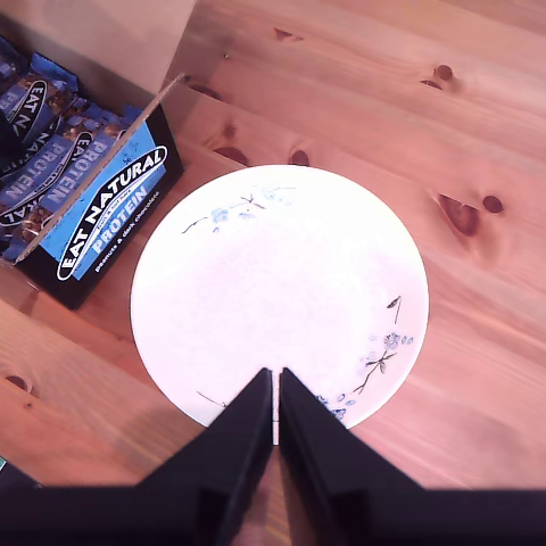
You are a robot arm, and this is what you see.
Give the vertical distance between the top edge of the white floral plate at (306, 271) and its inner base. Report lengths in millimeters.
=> 29
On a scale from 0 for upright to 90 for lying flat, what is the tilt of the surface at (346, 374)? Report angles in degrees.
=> 73
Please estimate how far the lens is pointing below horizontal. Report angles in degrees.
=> 67
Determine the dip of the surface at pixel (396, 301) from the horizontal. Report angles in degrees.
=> 44
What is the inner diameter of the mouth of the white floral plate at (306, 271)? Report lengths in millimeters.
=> 178
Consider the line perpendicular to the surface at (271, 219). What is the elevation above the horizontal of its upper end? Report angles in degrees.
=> 74
